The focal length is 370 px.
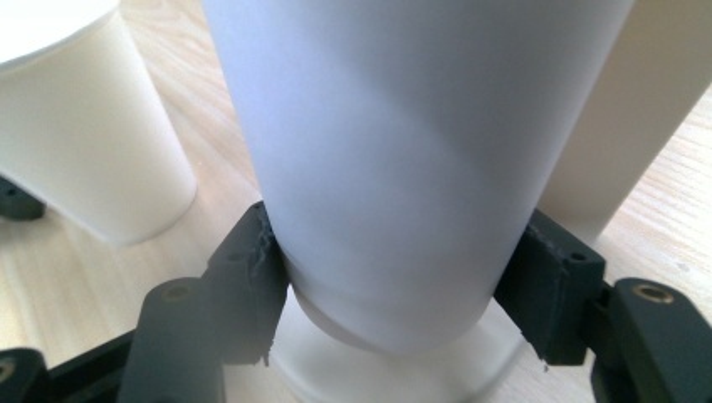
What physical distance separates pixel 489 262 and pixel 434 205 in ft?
0.078

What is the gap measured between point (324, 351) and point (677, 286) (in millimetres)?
132

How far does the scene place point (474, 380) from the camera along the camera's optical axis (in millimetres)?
120

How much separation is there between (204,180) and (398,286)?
0.155 m

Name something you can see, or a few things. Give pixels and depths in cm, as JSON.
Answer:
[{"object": "white paper cup", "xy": [403, 168], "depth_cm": 4.7}, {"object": "cream-coloured wall", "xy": [613, 109], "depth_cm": 10.7}, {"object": "wooden tabletop", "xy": [664, 209], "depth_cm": 15.5}]

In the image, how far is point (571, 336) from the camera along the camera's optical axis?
0.235 ft

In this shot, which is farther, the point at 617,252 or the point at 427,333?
the point at 617,252

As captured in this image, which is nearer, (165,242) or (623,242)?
(623,242)

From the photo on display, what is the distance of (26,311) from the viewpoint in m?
0.152

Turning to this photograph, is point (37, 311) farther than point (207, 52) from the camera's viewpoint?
No

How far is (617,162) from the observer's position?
0.119 metres

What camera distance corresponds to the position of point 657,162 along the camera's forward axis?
0.171 meters

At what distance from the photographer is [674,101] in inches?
3.88

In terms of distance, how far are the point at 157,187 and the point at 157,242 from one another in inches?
1.11

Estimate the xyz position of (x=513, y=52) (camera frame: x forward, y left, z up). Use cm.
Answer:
(3.6, -1.6, 1.5)

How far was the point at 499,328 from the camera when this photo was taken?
129mm

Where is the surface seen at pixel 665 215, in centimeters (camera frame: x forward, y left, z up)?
(15.3, -13.1, -0.6)

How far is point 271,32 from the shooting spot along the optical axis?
0.127ft
